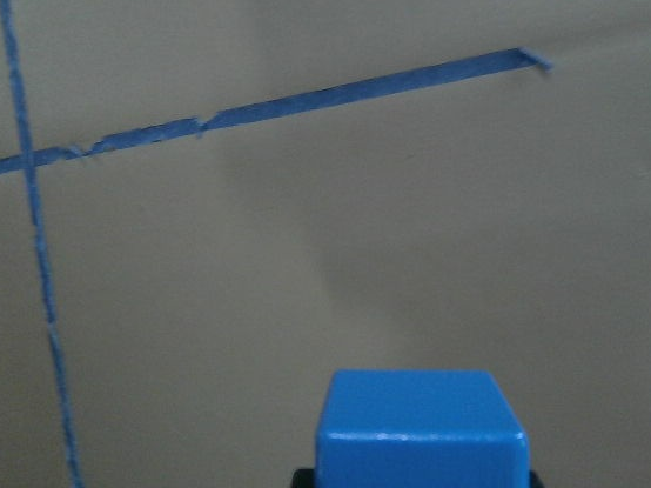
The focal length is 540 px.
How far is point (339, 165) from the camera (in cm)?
28.8
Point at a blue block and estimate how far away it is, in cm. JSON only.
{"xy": [396, 428], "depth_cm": 12.0}
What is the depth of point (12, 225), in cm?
34.8
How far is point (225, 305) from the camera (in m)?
0.31
